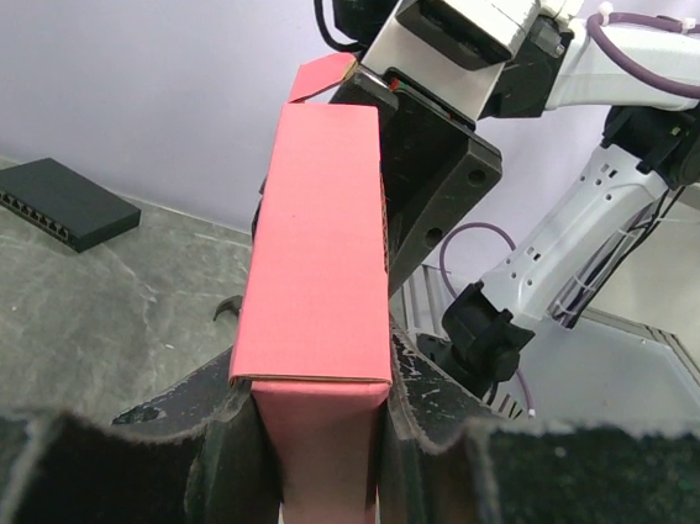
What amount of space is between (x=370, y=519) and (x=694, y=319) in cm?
134.6

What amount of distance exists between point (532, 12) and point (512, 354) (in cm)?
41.6

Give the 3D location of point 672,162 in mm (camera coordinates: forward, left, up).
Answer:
(464, -286, 89)

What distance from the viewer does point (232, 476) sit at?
7.2cm

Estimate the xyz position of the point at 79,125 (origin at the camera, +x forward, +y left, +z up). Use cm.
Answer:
(76.2, 38.8, 19.7)

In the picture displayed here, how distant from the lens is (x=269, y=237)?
0.331 feet

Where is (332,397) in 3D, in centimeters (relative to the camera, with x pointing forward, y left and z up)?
(8.2, 0.3, -2.1)

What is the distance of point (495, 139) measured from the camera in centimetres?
77.1

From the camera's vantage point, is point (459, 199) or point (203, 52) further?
point (203, 52)

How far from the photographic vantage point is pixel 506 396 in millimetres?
677

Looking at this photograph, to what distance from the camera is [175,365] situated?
54.4 cm

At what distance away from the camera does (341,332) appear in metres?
0.09

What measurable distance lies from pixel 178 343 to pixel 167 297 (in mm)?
74

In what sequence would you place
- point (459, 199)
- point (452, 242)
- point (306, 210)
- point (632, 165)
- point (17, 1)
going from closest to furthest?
point (306, 210)
point (459, 199)
point (632, 165)
point (17, 1)
point (452, 242)

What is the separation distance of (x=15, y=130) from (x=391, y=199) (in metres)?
0.74

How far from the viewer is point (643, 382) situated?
837 millimetres

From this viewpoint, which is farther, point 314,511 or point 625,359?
point 625,359

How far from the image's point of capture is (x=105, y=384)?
497 mm

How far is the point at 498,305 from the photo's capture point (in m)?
0.55

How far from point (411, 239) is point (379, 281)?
0.15 metres

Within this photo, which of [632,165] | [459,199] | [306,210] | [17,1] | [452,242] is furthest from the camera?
[452,242]

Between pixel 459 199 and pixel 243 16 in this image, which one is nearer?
pixel 459 199

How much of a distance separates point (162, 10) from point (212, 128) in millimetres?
163
